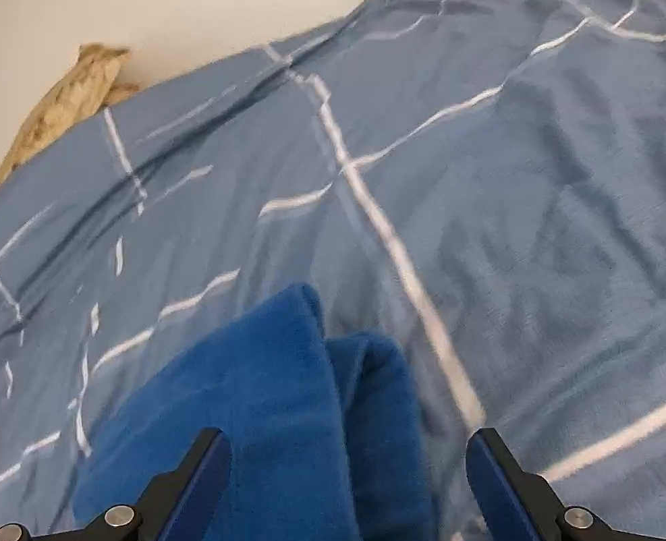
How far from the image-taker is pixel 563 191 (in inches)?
8.23

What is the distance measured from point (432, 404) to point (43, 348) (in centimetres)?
55.0

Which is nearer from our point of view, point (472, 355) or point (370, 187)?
point (472, 355)

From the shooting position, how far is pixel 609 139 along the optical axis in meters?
0.208

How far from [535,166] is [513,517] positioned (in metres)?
0.225

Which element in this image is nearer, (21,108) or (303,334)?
(303,334)

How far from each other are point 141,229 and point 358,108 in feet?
1.019

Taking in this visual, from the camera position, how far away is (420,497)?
12.2 centimetres

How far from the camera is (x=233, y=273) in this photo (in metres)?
0.327

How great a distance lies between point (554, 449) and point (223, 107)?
0.713 meters

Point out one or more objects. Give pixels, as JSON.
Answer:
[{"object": "pants", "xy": [302, 462]}]

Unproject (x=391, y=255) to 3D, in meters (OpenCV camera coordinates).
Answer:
(0.036, -0.009, 0.255)

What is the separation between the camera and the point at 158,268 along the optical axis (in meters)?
0.365

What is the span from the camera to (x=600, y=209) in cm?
18.4

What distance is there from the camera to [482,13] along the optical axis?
0.434 m

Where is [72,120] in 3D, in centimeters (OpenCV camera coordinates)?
(-48.3, -29.4, 63.2)

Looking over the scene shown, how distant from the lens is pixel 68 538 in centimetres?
6.1

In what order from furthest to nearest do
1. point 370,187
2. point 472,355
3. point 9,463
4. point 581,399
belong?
point 9,463 → point 370,187 → point 472,355 → point 581,399
